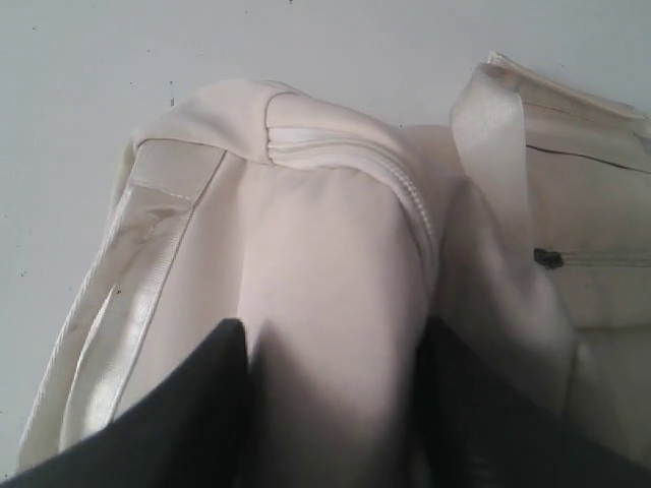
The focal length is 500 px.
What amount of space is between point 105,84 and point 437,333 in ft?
0.98

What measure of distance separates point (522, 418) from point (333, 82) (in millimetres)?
295

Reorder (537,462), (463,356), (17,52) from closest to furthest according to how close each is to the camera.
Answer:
(537,462) → (463,356) → (17,52)

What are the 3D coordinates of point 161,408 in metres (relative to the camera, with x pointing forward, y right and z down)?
(0.081, -0.026, 0.030)

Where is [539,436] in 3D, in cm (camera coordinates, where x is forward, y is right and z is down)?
(7.5, 3.2, 3.2)

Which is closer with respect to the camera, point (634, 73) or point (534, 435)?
point (534, 435)

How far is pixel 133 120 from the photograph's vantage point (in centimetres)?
32.3

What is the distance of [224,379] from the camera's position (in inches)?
4.10

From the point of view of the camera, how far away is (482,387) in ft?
0.30

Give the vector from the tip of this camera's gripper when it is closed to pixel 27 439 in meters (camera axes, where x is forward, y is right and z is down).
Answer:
(0.115, -0.139, 0.069)

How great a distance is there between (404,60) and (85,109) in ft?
0.71

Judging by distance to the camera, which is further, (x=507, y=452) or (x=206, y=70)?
(x=206, y=70)

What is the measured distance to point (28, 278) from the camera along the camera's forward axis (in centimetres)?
27.5

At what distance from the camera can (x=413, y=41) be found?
1.213 feet

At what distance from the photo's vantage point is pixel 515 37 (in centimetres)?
37.6

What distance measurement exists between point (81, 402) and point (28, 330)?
5.4 cm

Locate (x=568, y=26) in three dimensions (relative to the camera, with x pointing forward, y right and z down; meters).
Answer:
(0.387, 0.187, -0.149)

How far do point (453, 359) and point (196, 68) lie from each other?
0.30m

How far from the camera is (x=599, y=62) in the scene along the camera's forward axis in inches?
14.66

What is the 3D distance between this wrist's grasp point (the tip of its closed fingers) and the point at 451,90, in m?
0.28

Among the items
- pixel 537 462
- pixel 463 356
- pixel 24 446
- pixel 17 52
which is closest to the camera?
pixel 537 462

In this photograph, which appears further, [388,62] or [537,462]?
[388,62]

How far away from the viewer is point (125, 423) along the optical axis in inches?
2.95

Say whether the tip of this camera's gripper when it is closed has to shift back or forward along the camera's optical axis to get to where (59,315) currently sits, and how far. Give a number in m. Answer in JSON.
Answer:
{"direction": "forward", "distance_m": 0.147}

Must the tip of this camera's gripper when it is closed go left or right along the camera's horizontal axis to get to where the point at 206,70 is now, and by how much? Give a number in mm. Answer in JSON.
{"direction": "left", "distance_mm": 81}

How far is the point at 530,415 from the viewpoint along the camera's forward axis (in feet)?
0.27
